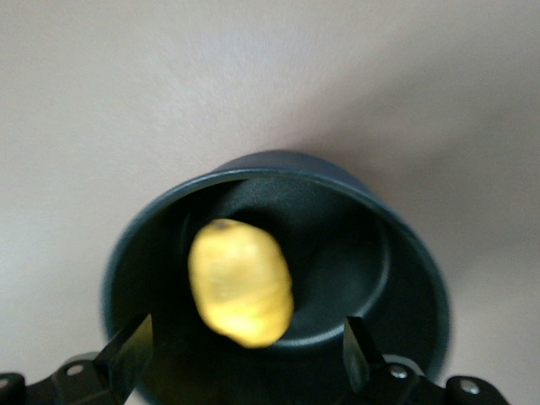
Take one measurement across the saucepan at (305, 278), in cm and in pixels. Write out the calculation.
Actual size ≈ 15.2 cm
Opposite edges: (105, 278), (440, 278)
Size in pixels = 440 - 105 = 335 px
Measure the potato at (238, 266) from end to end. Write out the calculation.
Actual size ≈ 7.7 cm
Opposite edges: (234, 220), (246, 346)
Size in pixels = √((246 - 234)² + (346 - 220)²) = 127 px
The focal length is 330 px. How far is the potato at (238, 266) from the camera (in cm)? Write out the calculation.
Distance from the camera = focal length × actual size / size in pixels = 330 × 7.7 / 127 = 20.0 cm
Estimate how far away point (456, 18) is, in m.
0.183
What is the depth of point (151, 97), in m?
0.213
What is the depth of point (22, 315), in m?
0.280
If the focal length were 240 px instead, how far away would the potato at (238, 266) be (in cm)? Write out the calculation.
Distance from the camera = focal length × actual size / size in pixels = 240 × 7.7 / 127 = 14.6 cm
